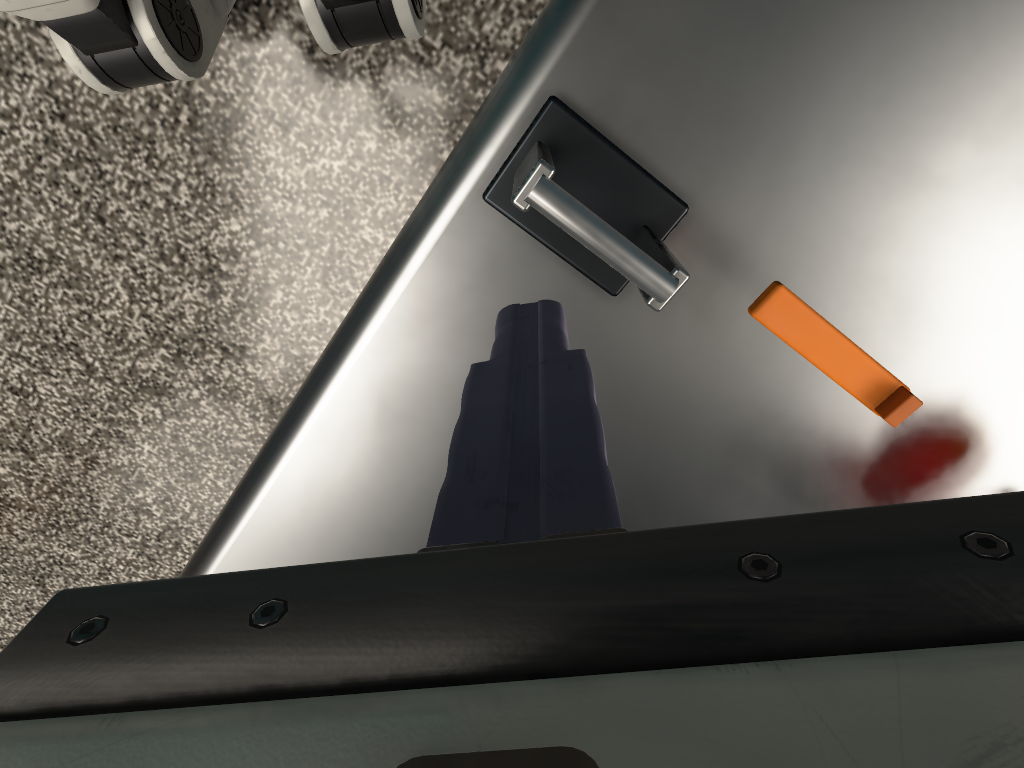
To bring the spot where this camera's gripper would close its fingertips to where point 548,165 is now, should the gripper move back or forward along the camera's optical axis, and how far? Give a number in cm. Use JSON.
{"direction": "forward", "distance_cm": 2.0}

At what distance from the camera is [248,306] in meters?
1.253

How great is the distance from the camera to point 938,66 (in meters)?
0.289

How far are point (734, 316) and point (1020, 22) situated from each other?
17.8 cm

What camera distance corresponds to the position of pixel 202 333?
128.2 centimetres

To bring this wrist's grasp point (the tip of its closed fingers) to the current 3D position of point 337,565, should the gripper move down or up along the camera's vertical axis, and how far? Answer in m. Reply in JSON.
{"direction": "down", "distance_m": 0.040}

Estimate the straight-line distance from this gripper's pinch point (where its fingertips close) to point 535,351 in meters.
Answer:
0.044

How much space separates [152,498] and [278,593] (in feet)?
5.396

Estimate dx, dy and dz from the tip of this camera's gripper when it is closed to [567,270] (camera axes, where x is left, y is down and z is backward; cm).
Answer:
(-2.3, -4.6, -12.9)

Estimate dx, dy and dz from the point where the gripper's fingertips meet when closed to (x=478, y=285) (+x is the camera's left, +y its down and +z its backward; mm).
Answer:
(26, -38, -134)

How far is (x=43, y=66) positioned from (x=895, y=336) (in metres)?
1.362

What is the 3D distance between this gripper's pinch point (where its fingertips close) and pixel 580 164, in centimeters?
13.5

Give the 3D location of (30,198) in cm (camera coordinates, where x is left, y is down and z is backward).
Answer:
(91.5, -35.2, -116.8)

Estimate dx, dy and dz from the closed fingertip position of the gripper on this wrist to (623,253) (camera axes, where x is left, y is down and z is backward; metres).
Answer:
(-0.035, -0.034, -0.028)

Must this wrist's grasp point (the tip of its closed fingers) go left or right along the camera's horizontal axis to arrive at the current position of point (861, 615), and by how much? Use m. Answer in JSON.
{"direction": "right", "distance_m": 0.027}

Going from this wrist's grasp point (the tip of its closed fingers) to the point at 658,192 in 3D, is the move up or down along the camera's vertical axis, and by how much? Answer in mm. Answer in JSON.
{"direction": "up", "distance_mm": 79}

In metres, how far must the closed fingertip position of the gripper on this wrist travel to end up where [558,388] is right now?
0.069

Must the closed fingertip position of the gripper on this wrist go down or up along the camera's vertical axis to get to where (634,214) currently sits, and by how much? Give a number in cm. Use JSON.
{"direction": "up", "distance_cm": 7.0}

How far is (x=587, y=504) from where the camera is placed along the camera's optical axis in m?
0.101

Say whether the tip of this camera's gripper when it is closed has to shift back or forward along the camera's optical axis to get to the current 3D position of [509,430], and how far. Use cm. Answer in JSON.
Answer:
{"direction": "back", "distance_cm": 8.1}
